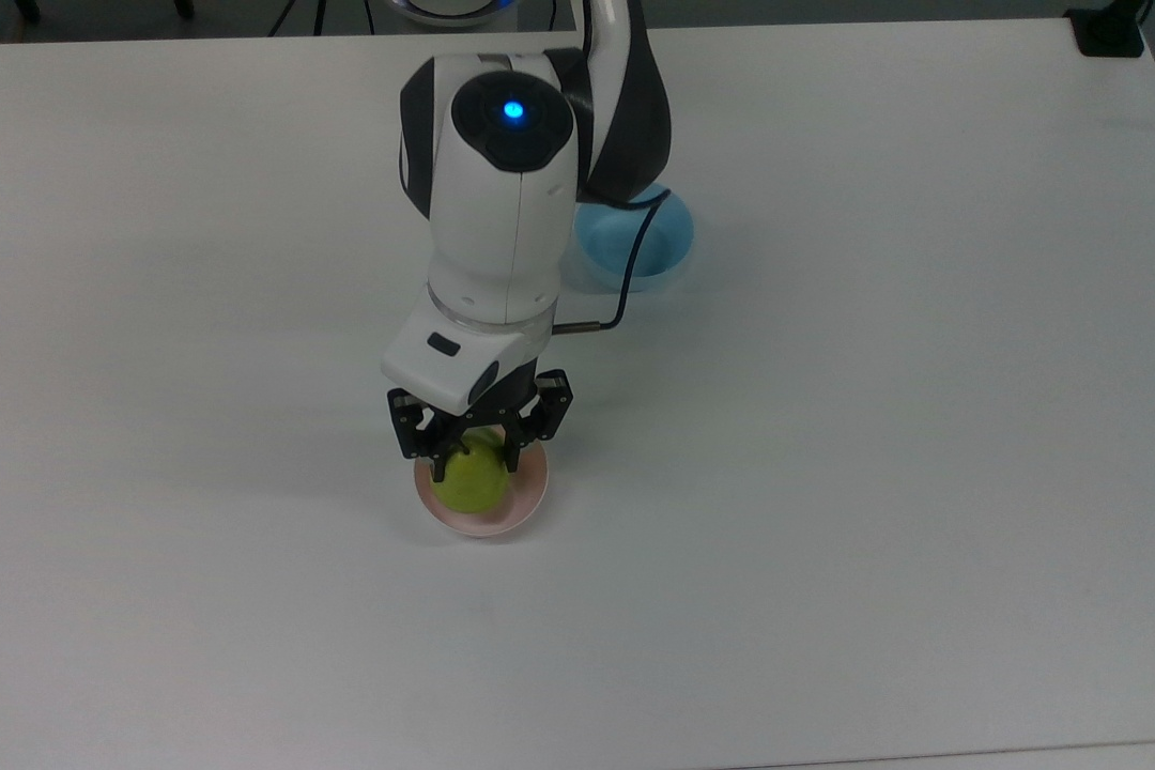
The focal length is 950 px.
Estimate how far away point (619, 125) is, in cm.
60.4
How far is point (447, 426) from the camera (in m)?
0.739
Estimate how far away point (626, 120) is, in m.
0.604
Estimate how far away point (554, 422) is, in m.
0.753
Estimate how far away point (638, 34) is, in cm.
62.0
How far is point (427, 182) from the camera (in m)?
0.584
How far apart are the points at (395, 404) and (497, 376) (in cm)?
11.9
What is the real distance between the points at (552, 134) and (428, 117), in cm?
9.9
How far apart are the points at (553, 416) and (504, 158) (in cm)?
27.9
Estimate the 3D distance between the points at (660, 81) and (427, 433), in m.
0.317
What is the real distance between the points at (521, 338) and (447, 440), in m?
0.153
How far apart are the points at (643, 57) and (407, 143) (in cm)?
16.5
